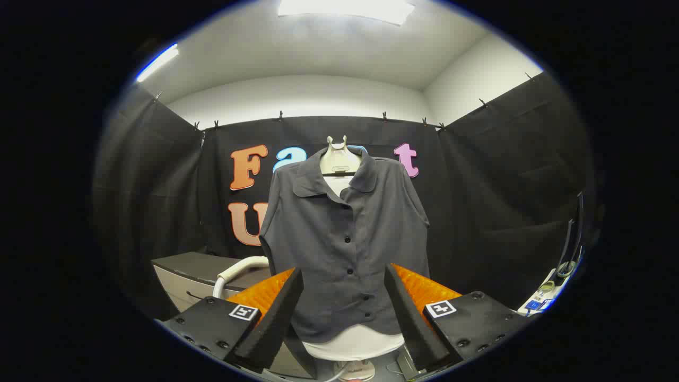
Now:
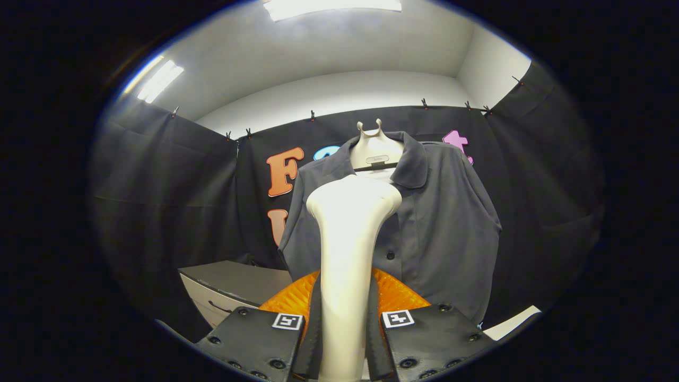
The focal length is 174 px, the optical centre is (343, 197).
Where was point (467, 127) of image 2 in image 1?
[418, 141]
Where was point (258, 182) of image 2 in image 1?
[220, 175]
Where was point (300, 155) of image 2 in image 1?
[264, 152]
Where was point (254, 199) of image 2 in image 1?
[215, 192]
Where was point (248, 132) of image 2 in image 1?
[216, 124]
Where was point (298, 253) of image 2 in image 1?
[277, 241]
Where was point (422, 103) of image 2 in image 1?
[382, 116]
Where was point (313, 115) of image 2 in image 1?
[281, 116]
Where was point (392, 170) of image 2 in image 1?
[351, 177]
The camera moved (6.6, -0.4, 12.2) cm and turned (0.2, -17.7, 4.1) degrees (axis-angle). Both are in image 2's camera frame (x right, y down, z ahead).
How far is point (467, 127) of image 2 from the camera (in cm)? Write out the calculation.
Match in image 1: (418, 141)
Lens distortion: too large to triangulate
Depth by eye ≈ 98.1 cm
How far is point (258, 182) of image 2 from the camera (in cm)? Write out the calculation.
Match in image 1: (220, 175)
Lens distortion: too large to triangulate
Depth by eye ≈ 127.5 cm
